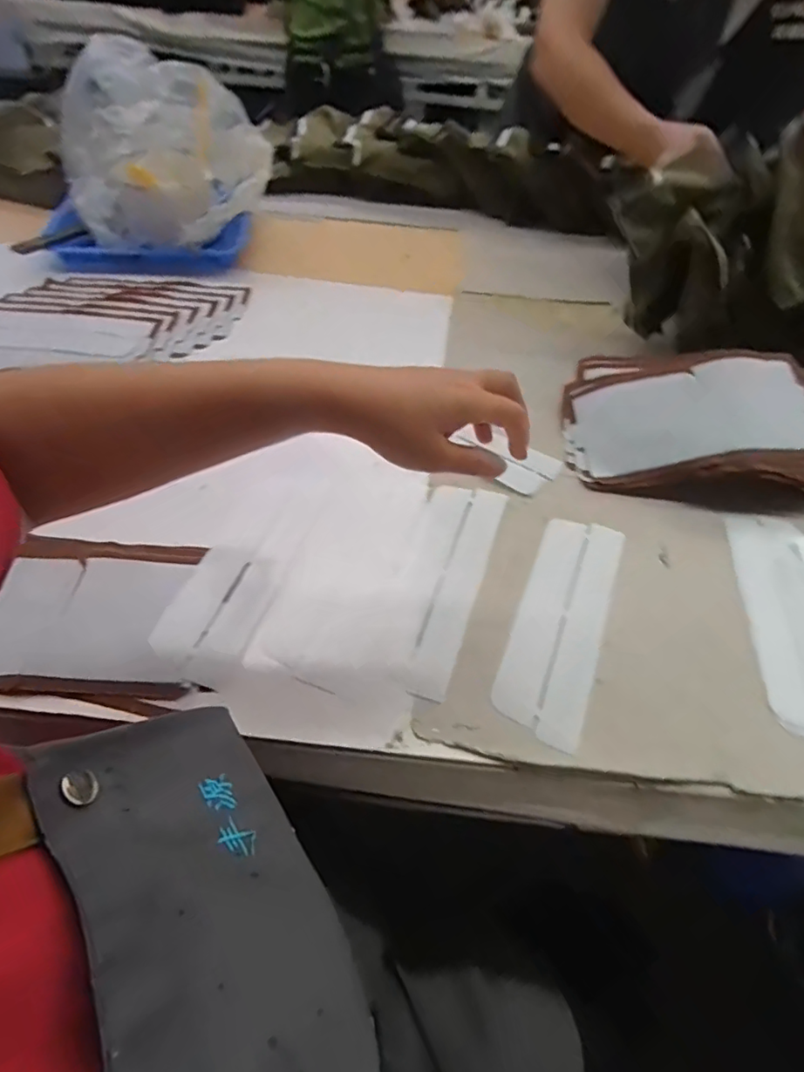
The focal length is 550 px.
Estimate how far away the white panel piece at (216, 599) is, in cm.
44.8
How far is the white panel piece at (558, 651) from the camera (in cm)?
46.6
